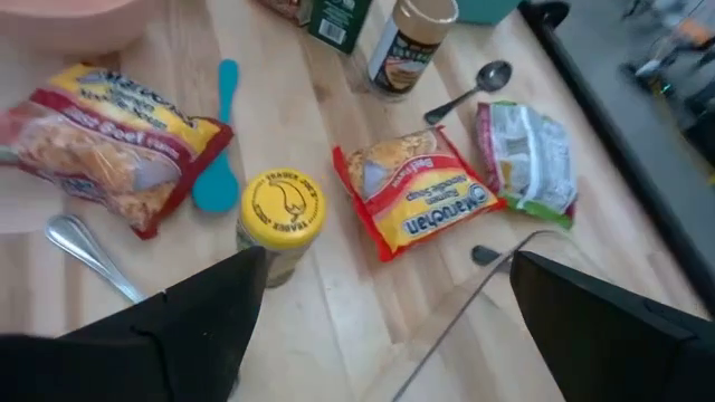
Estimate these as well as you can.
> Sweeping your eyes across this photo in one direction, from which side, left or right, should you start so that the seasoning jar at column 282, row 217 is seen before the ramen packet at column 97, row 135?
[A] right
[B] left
[A] right
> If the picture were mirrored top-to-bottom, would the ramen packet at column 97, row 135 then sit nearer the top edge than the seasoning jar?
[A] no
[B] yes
[A] no
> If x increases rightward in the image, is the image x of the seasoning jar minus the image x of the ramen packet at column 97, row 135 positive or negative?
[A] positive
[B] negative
[A] positive
